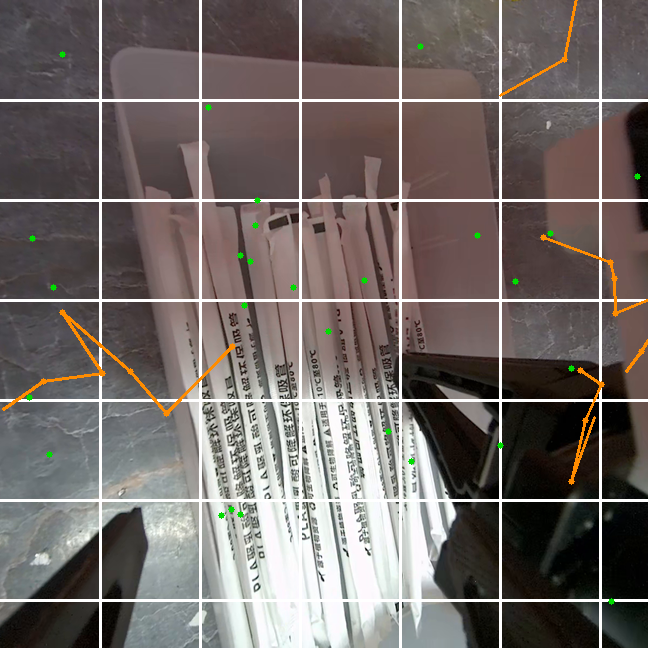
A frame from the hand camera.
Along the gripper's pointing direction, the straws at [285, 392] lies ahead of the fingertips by 3.7 in.
